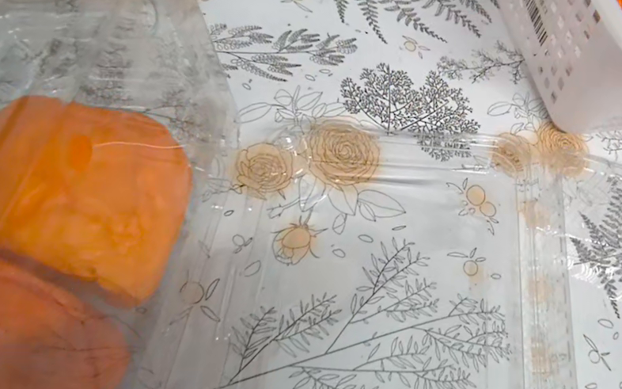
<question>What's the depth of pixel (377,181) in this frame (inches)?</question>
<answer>11.1 inches</answer>
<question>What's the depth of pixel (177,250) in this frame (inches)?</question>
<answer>9.8 inches</answer>
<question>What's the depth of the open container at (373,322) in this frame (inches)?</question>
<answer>9.8 inches</answer>
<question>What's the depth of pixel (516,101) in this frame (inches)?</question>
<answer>12.8 inches</answer>
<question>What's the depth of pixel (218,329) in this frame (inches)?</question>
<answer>9.4 inches</answer>
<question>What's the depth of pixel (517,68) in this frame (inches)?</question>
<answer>13.3 inches</answer>
